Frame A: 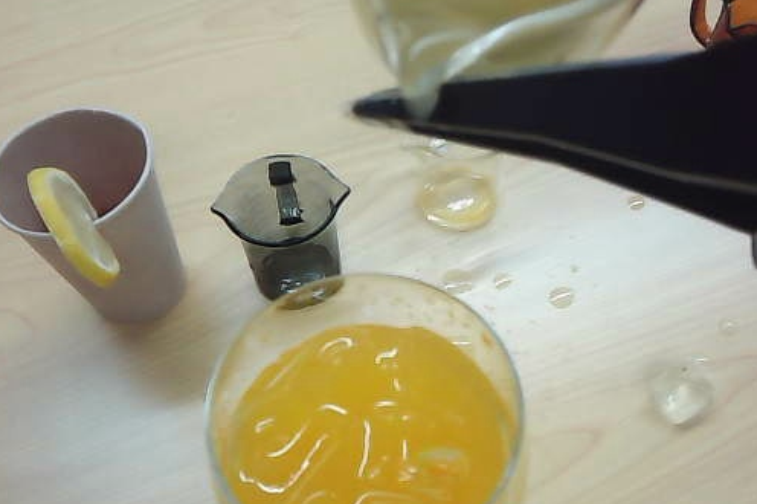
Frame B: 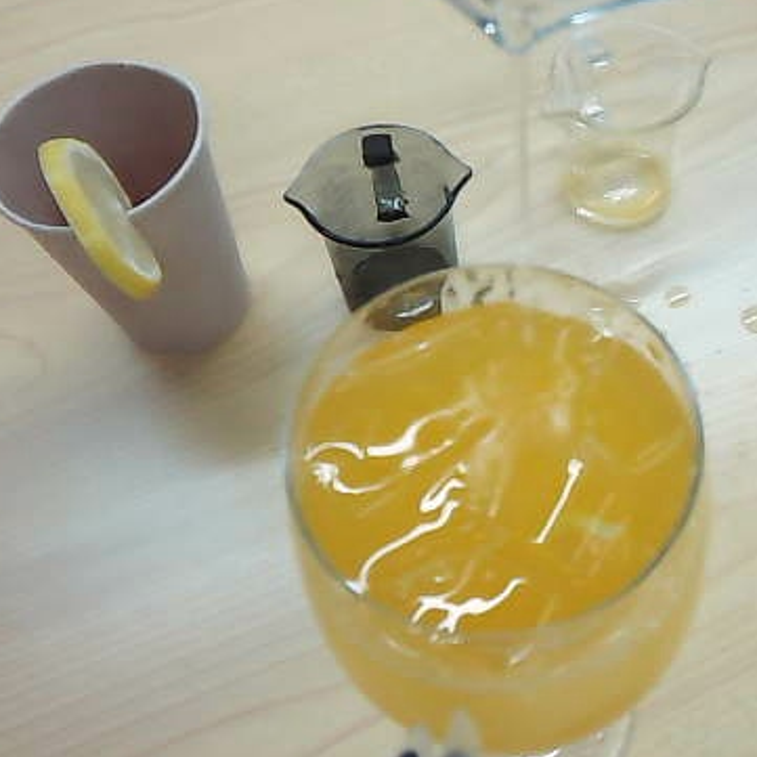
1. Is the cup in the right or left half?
left
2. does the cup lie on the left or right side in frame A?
left
